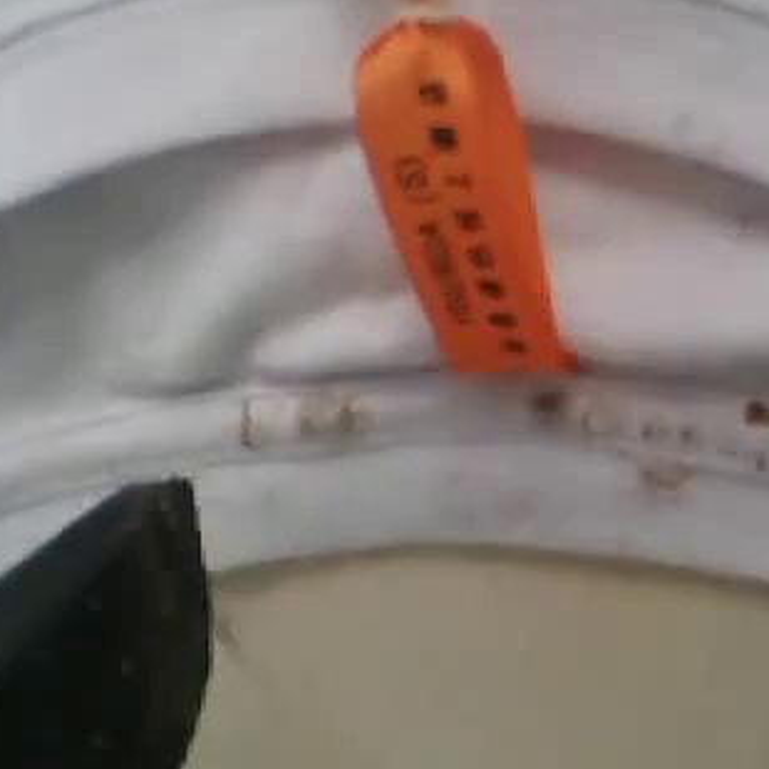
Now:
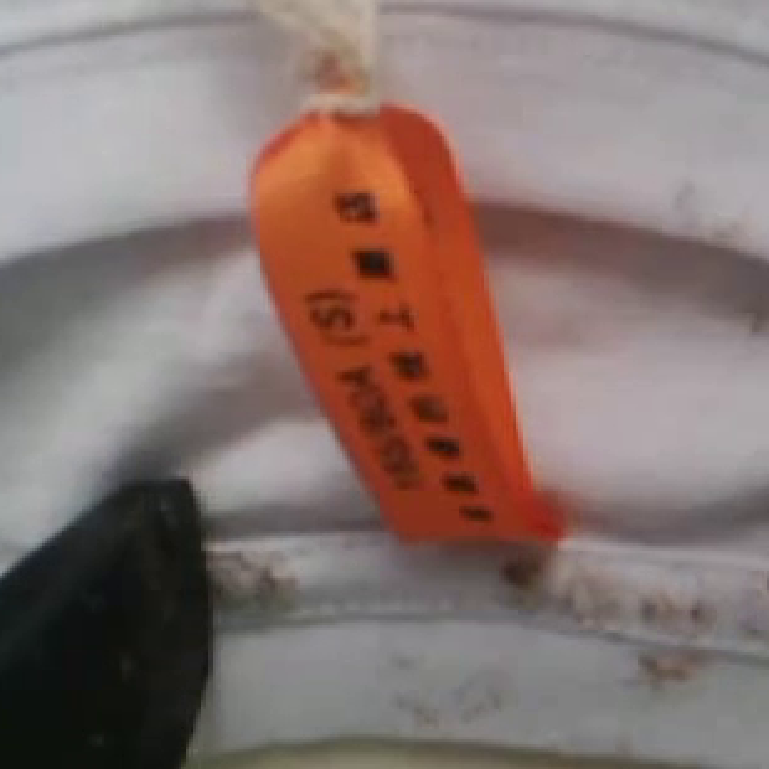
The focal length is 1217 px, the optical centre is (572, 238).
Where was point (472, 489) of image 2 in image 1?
[512, 323]
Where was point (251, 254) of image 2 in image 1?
[349, 144]
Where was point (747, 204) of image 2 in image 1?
[733, 124]
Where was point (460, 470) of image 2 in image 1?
[503, 307]
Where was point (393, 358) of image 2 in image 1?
[456, 214]
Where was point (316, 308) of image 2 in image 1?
[400, 172]
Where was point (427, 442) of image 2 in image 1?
[479, 284]
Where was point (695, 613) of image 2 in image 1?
[685, 434]
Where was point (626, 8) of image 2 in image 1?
out of view
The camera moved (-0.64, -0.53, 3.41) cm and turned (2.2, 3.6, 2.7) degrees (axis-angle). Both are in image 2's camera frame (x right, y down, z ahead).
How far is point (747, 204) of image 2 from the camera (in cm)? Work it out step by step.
In image 1: (733, 124)
Lens distortion: small
Corrected for the turn = (733, 124) rotated by (-2.2, -3.6, -2.7) degrees = (651, 166)
Parallax in x = 651 − 747 = -96 px
Pixels from centre = 651 − 572 = 79 px
Depth = (focal length × move right − pixels from centre × move ahead) ÷ parallax = (1217 × (-0.64) − 79 × 3.41) ÷ (-96) = (-778.88 − 269.39) ÷ (-96) = -1048.27 ÷ (-96) = 10.9 cm
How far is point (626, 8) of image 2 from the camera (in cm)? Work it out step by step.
In image 1: out of view, so can't triangulate
Estimated depth ≈ 10.7 cm
